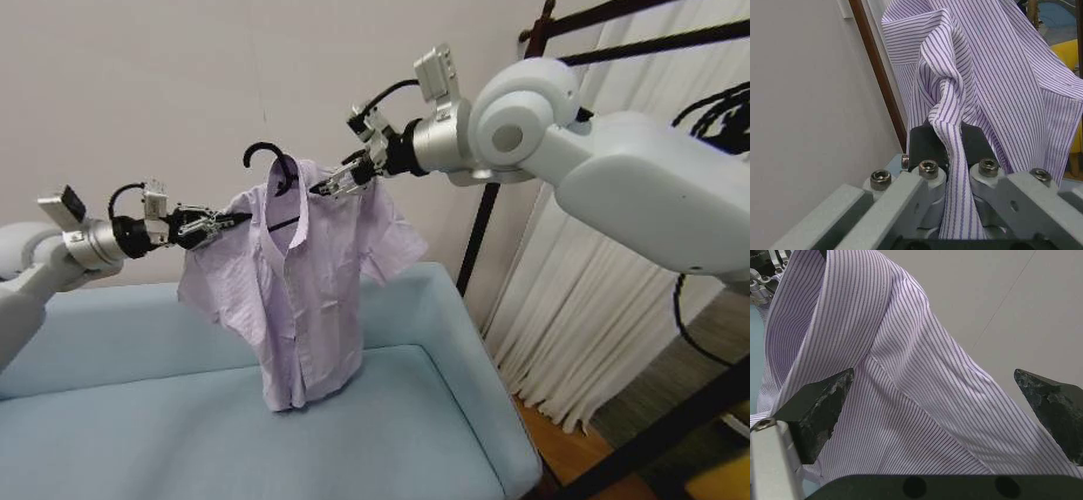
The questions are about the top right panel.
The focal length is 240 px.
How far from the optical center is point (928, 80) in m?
0.182

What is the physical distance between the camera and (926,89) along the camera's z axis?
0.190 meters

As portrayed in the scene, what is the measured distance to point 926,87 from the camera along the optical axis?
18.9 cm

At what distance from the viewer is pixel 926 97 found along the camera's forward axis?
0.638 ft

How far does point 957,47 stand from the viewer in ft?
0.618

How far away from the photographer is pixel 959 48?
0.191m
